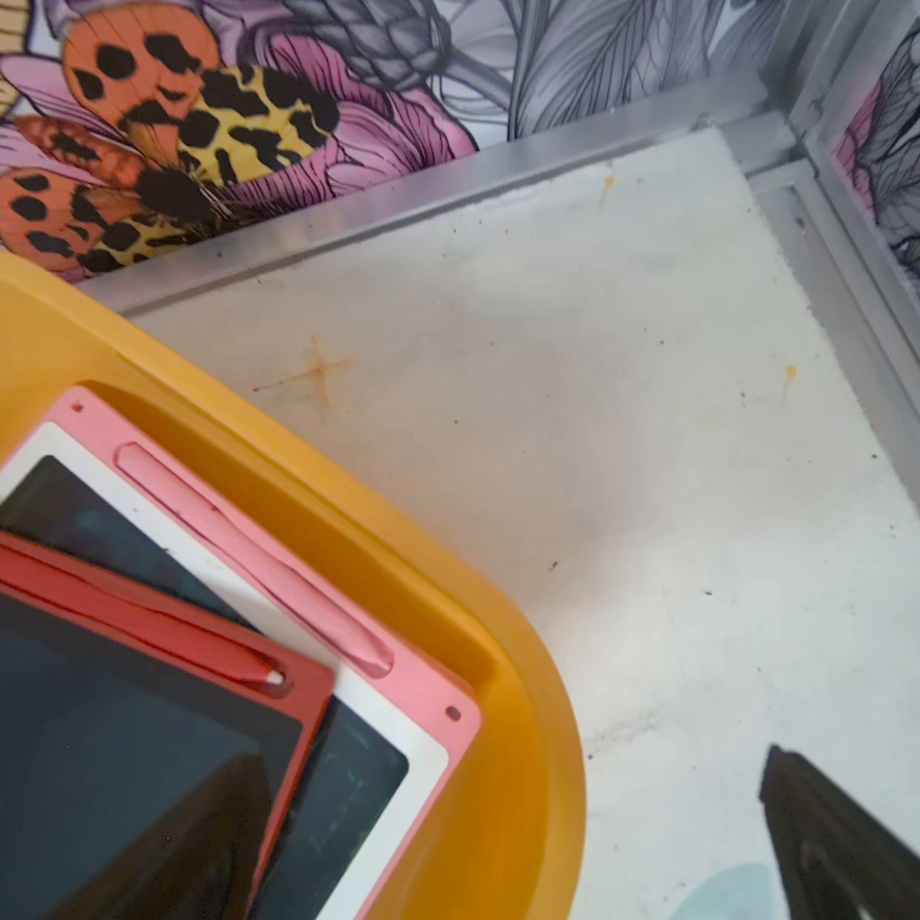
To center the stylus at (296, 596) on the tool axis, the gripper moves 76 millimetres left and 23 millimetres down.
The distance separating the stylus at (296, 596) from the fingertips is 111 millimetres.
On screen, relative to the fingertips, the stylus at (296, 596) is higher.
